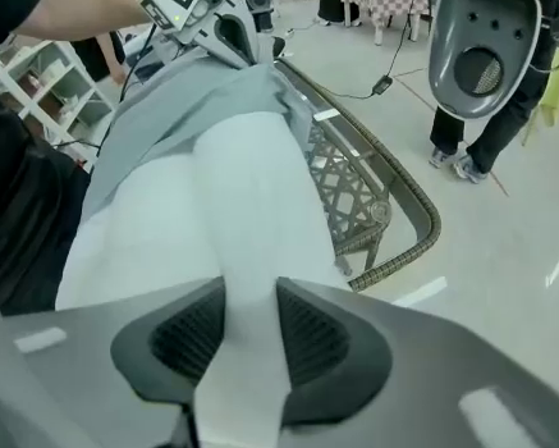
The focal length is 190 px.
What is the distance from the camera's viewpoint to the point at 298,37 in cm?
178.5

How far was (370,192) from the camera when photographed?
0.288m

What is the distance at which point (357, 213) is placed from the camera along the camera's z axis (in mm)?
282

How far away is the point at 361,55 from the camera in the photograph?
1.424m

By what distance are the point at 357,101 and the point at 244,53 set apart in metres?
1.349

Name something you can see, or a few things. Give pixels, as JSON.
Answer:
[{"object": "person", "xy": [499, 136]}, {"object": "white pillow", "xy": [227, 201]}]

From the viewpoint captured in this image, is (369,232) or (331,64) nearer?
(369,232)

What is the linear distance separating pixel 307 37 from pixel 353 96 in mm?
1452

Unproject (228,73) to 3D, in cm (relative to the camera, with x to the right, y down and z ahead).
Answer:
(-6.8, -21.1, 21.4)

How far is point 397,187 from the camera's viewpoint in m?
0.278

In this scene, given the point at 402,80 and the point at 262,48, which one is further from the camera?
the point at 402,80

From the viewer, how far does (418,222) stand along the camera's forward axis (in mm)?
252

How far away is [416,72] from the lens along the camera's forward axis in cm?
121.7

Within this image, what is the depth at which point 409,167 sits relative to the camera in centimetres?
97.6

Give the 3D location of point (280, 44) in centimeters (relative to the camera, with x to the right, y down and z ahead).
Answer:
(4.6, -111.6, 89.8)

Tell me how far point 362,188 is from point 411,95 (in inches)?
60.00

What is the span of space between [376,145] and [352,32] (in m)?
2.655

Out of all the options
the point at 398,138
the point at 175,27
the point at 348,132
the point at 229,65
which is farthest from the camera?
the point at 398,138
